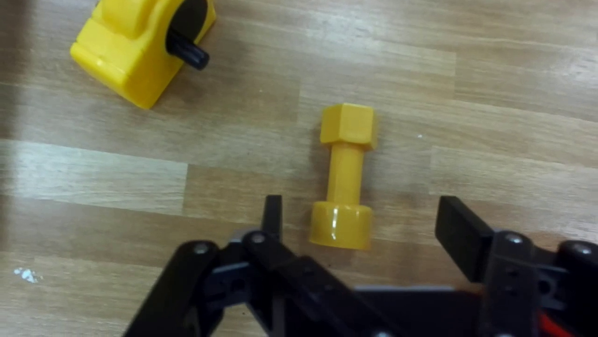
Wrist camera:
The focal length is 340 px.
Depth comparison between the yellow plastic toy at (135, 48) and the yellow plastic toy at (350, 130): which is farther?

The yellow plastic toy at (350, 130)

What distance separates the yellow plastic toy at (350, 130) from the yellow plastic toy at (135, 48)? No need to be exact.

10 cm

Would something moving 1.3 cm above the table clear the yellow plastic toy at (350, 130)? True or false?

False

